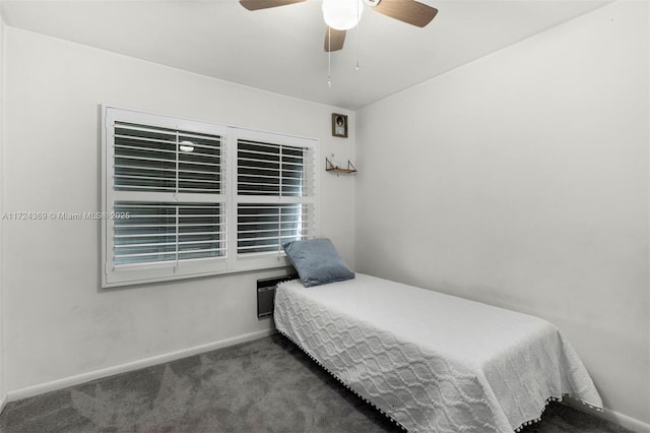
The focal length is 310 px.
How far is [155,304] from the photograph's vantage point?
2502mm

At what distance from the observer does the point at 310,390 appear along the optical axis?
2.14 metres

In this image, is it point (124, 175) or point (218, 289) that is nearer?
point (124, 175)

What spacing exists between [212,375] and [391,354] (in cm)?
144

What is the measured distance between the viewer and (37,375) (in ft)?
6.86

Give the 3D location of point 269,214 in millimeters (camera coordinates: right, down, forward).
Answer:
(-557, -15, 3072)

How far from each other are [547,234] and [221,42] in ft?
8.57

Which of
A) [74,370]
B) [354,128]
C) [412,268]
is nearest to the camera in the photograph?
[74,370]

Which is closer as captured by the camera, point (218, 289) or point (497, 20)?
point (497, 20)

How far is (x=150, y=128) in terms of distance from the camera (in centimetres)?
247

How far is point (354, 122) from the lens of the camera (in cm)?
366

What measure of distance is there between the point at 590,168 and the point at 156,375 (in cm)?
330

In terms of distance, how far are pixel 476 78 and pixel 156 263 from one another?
2.97m

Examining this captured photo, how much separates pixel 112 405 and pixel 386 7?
2851 mm

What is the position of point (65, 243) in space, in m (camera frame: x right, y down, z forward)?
(-1.84, 0.19, 2.17)

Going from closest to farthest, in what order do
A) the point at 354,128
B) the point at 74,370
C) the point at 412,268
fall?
the point at 74,370, the point at 412,268, the point at 354,128

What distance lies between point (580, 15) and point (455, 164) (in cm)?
116

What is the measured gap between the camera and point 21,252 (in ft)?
6.68

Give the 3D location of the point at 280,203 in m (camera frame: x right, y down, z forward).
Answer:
(-0.46, -0.13, 3.18)

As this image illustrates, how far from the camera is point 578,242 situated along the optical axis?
192 cm

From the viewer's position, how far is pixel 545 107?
6.68ft

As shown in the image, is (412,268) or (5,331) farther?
(412,268)

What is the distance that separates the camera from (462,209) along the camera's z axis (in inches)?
100
